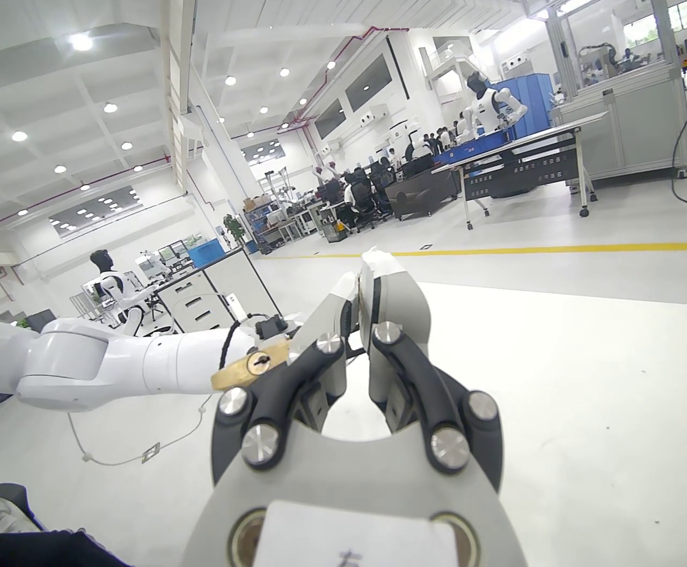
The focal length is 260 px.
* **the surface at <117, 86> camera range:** 3.42 m.
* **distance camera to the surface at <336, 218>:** 5.52 m.
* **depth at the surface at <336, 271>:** 3.65 m.
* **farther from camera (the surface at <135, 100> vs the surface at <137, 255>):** The surface at <137, 255>.
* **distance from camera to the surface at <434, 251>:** 2.84 m.
